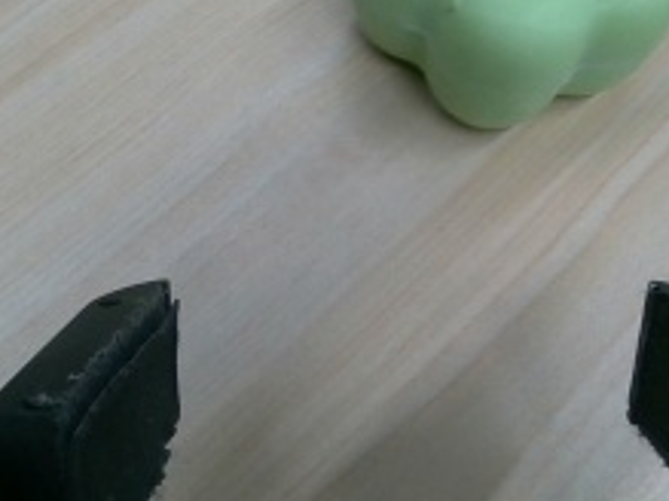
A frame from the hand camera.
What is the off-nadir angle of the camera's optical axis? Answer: Approx. 20°.
